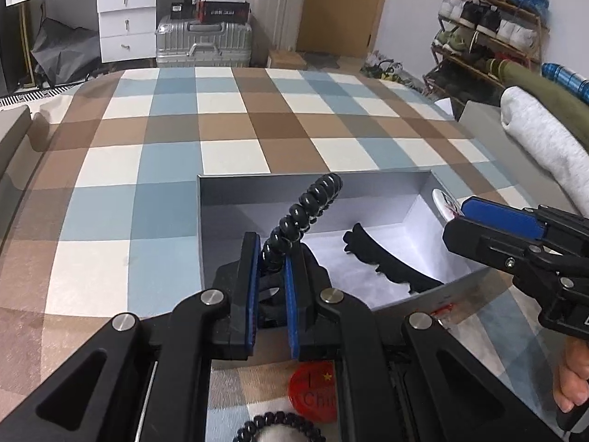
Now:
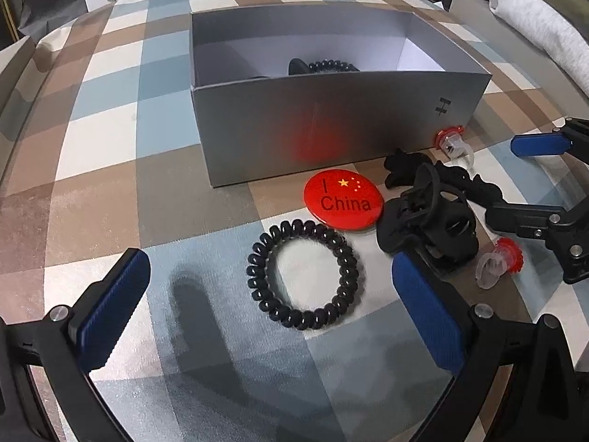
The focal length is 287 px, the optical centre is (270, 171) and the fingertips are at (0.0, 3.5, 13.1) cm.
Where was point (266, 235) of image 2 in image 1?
[251, 422]
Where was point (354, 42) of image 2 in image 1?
[365, 201]
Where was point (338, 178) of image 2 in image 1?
[323, 371]
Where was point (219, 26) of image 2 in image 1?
[227, 188]
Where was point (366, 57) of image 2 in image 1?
[374, 214]
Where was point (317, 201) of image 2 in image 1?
[301, 395]
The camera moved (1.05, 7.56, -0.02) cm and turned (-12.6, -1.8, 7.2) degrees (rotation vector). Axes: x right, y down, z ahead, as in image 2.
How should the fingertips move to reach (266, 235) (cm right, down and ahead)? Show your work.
In image 1: (251, 422)
Lens distortion: too large to triangulate
Depth ≈ 13.3 cm
Right of the camera = (x − centre x) × depth / focal length = (266 − 270) × 13.3 / 287 = -0.2 cm
Down from the camera = (y − centre y) × depth / focal length = (235 − 171) × 13.3 / 287 = 3.0 cm
From the fingertips = (right, down, depth) − fingertips = (-0.2, 3.0, 13.3) − (0.0, 3.5, 13.1) = (-0.2, -0.5, 0.2) cm
Between the fingers? yes
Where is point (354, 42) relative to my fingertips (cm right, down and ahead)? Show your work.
In image 1: (365, 201)
Lens distortion: too large to triangulate
Depth ≈ 21.5 cm
Right of the camera ≈ 7.0 cm
Down from the camera ≈ -10.8 cm
From the fingertips = (right, down, depth) − fingertips = (7.0, -10.8, 21.5) − (0.0, 3.5, 13.1) = (7.0, -14.3, 8.4) cm
Between the fingers? no
